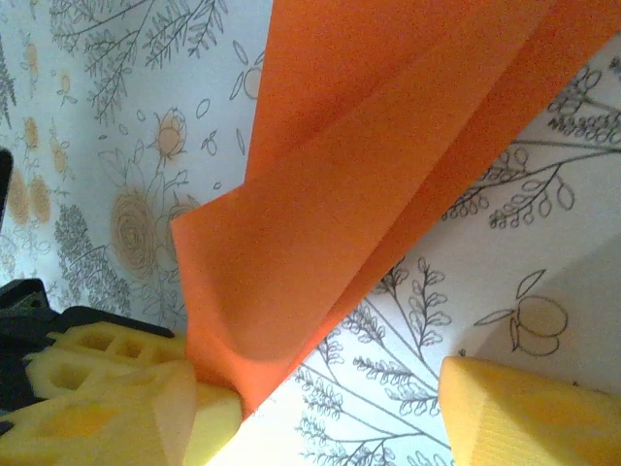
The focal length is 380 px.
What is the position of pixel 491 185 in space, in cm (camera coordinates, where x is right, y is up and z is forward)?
(3.9, 1.0, 8.2)

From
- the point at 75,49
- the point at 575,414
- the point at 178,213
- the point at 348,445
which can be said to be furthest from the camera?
the point at 75,49

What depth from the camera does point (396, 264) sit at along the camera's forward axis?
9.8 cm

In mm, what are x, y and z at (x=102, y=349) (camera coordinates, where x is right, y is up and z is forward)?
(-73, -40, 131)

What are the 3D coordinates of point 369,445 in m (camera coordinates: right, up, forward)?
(0.017, -0.063, 0.112)

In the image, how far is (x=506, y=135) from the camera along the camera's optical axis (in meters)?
0.077

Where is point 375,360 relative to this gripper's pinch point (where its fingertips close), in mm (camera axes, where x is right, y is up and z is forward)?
(16, 0, 13)

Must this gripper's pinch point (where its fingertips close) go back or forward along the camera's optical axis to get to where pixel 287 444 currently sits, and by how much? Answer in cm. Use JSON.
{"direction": "forward", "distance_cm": 4.0}

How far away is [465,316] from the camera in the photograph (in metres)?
0.090

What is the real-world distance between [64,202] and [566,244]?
23.6 centimetres

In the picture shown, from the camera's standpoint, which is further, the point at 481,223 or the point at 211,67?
the point at 211,67

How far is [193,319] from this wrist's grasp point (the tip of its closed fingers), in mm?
44

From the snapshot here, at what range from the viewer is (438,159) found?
8.0cm

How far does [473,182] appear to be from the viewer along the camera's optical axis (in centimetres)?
8.2

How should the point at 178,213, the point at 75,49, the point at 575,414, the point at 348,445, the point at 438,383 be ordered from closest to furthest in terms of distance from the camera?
the point at 575,414, the point at 438,383, the point at 348,445, the point at 178,213, the point at 75,49

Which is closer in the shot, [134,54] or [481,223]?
[481,223]

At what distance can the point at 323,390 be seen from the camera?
0.119m

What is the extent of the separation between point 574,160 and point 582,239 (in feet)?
0.051

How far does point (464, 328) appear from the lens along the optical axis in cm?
9.0

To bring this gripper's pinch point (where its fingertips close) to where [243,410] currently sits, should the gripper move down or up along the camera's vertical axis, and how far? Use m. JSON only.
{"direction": "down", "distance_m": 0.025}

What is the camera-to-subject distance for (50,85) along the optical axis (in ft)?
0.654

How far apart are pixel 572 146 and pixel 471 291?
37mm

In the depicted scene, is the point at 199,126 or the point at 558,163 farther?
the point at 199,126

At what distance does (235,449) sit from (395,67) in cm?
15.0

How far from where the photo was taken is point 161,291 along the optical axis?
0.544 feet

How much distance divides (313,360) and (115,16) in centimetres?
15.8

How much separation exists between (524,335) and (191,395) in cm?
7.8
